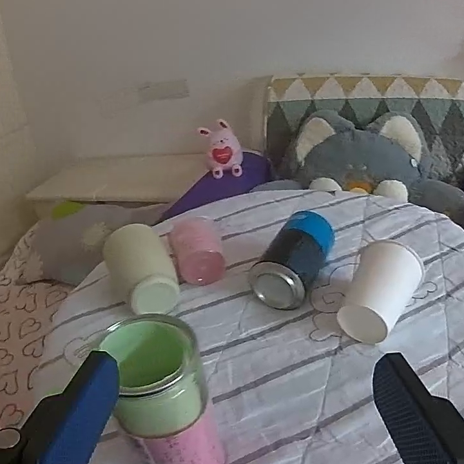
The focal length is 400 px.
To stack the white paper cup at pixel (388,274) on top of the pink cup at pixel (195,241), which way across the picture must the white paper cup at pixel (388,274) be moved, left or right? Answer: Left.
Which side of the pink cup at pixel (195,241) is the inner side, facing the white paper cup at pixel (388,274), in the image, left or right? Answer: Right.
